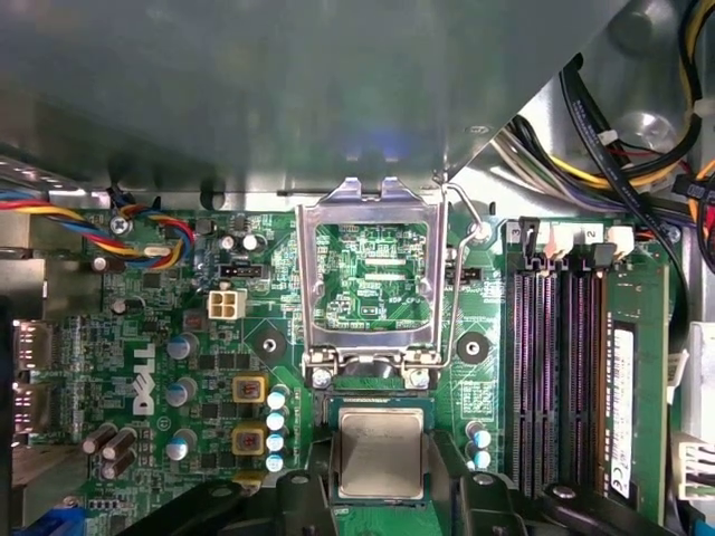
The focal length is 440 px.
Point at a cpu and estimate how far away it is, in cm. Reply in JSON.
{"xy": [380, 450], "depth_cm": 15.7}
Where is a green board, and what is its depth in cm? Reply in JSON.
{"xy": [169, 370], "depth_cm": 16.3}
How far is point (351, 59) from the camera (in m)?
0.07
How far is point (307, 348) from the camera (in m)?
0.16
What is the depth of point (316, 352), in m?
0.16
